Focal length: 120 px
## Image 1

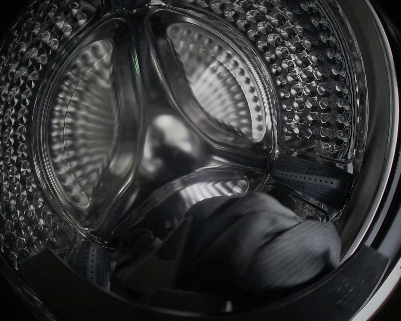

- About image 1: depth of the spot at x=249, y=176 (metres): 0.260
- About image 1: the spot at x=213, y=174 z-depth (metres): 0.195
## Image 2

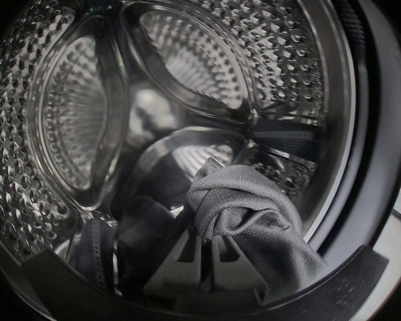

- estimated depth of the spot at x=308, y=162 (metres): 0.161
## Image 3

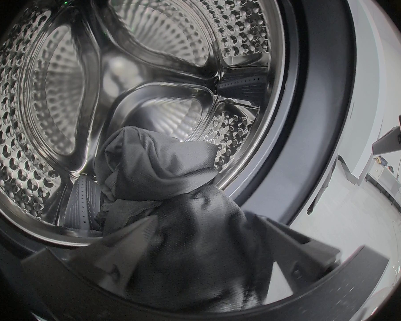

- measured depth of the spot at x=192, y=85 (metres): 0.260
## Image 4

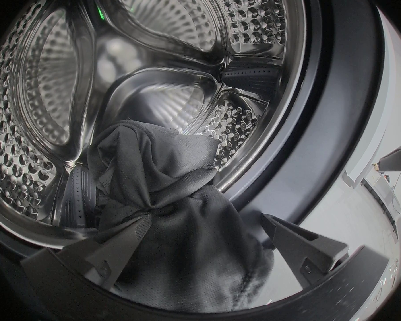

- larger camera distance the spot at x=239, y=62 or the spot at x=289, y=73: spot at x=239, y=62
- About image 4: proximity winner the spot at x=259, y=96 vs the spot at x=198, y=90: spot at x=259, y=96
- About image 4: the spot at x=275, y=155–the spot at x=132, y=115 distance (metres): 0.264
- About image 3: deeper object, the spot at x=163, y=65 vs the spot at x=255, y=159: spot at x=163, y=65
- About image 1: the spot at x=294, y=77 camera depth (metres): 0.149
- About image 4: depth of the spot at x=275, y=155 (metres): 0.101
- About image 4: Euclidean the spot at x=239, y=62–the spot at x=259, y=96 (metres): 0.097
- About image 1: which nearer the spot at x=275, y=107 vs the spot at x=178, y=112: spot at x=178, y=112
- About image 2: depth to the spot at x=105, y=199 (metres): 0.188
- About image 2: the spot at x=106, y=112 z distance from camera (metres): 0.139
